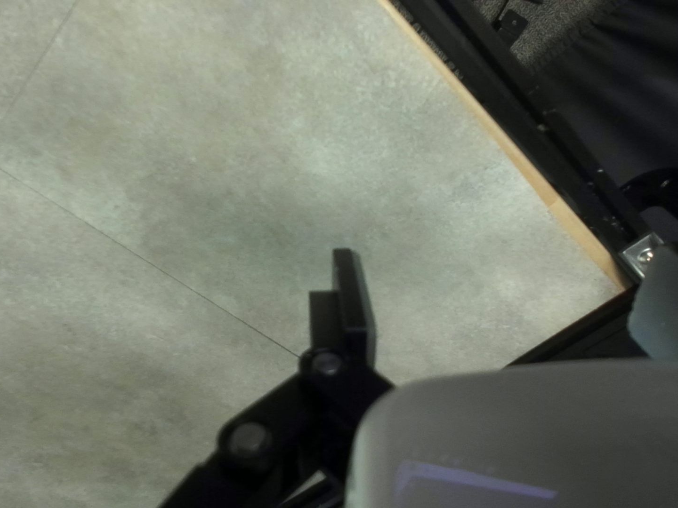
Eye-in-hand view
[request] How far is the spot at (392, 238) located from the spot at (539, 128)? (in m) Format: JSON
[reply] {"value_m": 0.086}
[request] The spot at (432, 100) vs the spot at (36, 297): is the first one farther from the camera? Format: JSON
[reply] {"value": false}
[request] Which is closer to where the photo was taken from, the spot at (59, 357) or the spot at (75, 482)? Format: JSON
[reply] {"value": "spot at (59, 357)"}
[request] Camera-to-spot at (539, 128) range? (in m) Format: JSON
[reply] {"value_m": 0.240}
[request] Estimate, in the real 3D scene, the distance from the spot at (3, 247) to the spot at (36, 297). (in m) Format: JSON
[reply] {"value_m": 0.034}
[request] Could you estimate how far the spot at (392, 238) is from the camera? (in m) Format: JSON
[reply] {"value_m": 0.262}
